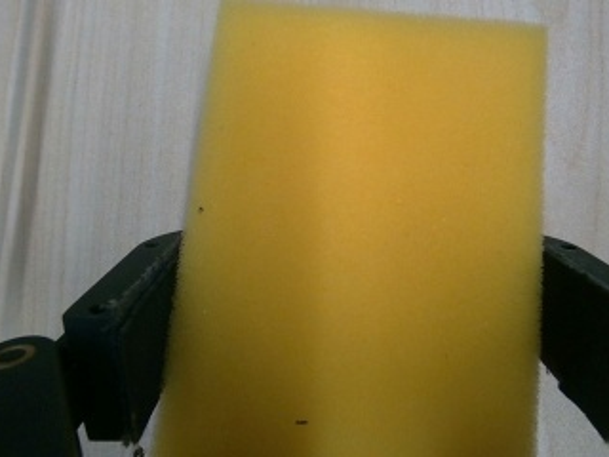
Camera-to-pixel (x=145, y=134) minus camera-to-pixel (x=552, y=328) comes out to 4.0 centimeters.
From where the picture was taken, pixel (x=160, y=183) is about 11.8 centimeters away.
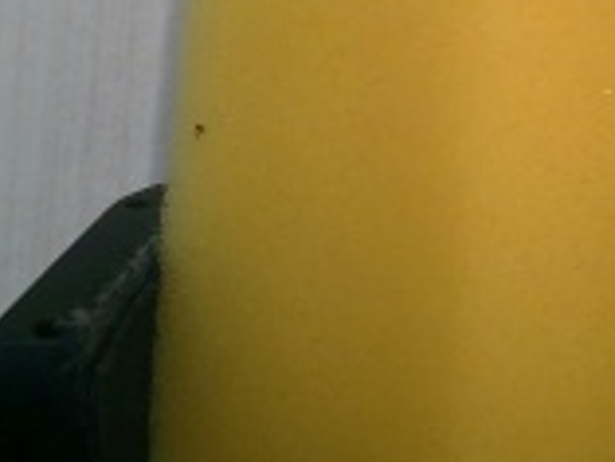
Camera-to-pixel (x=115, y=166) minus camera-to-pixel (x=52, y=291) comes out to 5.2 centimeters.
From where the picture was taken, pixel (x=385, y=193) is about 7.5 centimeters away.
